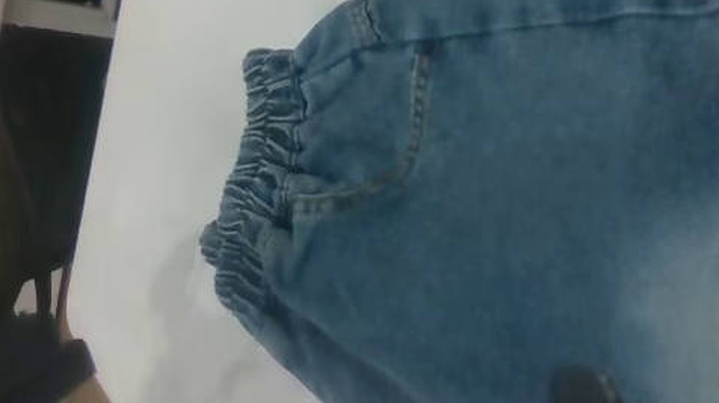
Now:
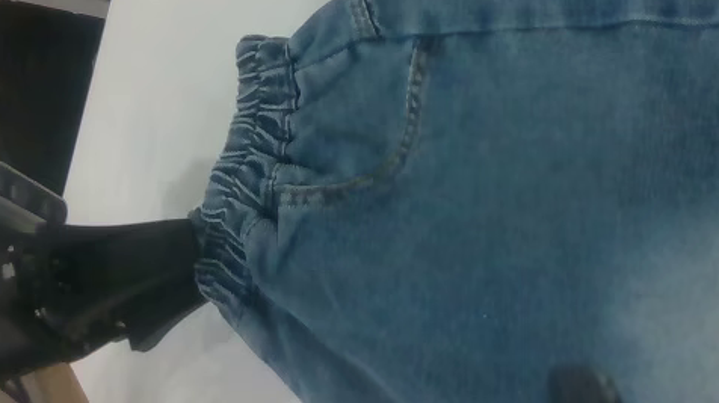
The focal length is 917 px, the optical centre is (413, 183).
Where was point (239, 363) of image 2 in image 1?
[264, 369]
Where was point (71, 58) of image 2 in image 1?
[82, 79]
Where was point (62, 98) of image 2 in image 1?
[75, 119]
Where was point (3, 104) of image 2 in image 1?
[18, 129]
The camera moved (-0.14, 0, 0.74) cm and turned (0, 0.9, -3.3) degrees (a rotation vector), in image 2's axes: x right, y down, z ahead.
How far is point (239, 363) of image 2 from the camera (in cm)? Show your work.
In image 1: (264, 369)
Lens distortion: small
Without the rotation = (264, 369) rotated by (0, -0.9, 3.3) degrees = (239, 360)
Parallax in y = 360 - 363 = -3 px, too small to triangulate
Depth ≈ 54.5 cm
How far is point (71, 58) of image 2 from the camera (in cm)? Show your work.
In image 1: (82, 79)
Lens distortion: small
Without the rotation = (82, 79) rotated by (0, -0.9, 3.3) degrees = (72, 59)
Parallax in x = 72 - 71 = 1 px, too small to triangulate
Depth ≈ 163.5 cm
